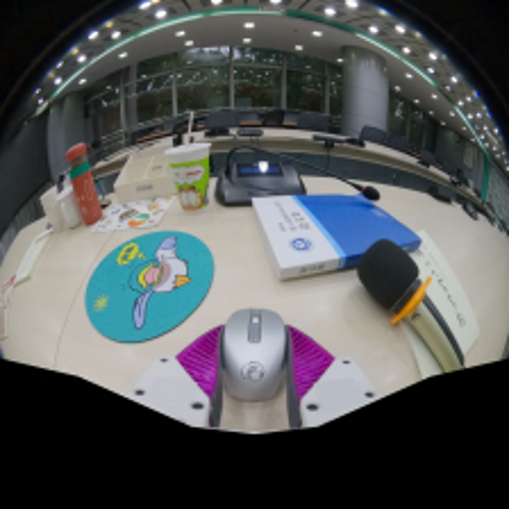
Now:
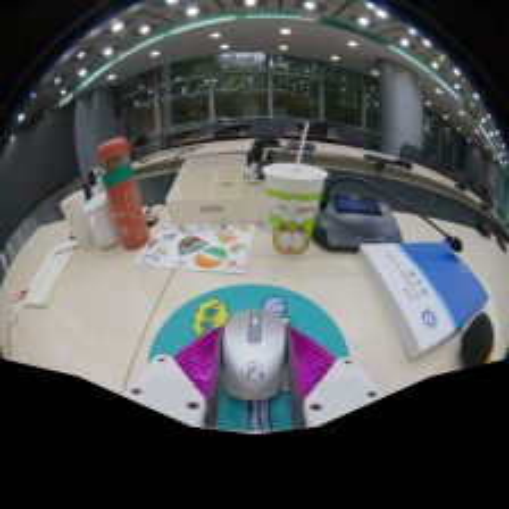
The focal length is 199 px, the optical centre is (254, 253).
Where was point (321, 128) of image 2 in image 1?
[278, 115]
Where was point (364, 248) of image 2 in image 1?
[254, 200]
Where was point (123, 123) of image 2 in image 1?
[91, 124]
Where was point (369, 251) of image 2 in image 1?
[257, 201]
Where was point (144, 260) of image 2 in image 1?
[96, 229]
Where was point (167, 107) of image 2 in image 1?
[132, 105]
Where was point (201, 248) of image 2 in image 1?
[134, 216]
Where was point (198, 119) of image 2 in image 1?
[163, 114]
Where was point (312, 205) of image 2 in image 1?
[197, 169]
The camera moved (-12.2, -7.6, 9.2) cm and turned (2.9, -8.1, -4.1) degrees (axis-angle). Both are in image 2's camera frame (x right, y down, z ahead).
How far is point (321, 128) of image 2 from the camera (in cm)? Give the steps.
Match in image 1: (278, 115)
Lens distortion: too large to triangulate
Depth by eye ≈ 214.5 cm
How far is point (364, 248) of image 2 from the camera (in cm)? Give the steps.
Match in image 1: (254, 200)
Lens distortion: too large to triangulate
Depth by eye ≈ 29.6 cm
